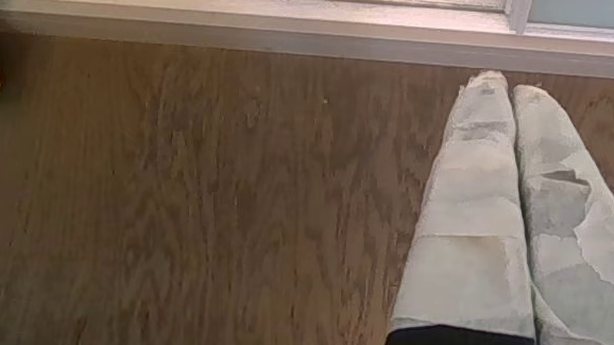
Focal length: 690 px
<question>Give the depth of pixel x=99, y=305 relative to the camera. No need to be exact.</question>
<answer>66cm</answer>
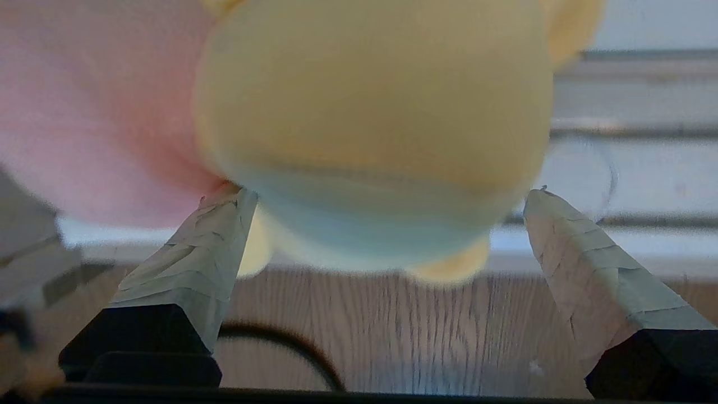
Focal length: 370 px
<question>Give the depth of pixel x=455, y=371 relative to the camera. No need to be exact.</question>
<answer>26cm</answer>
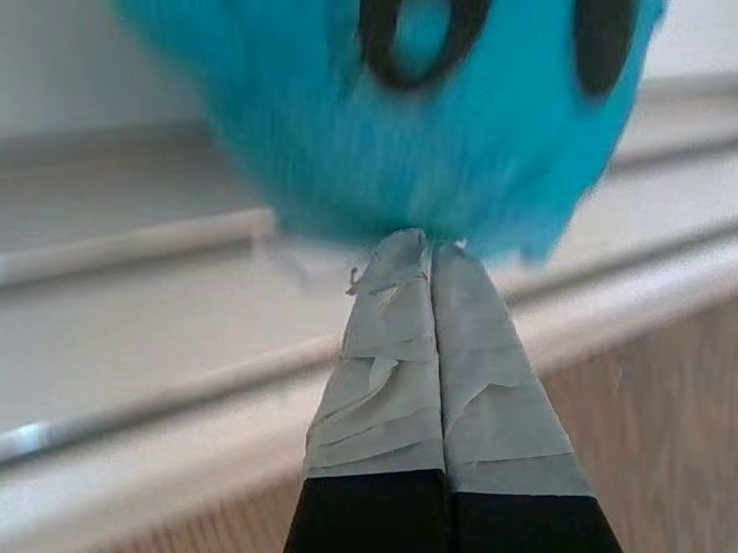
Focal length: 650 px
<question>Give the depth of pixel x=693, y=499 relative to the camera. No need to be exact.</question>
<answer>44cm</answer>
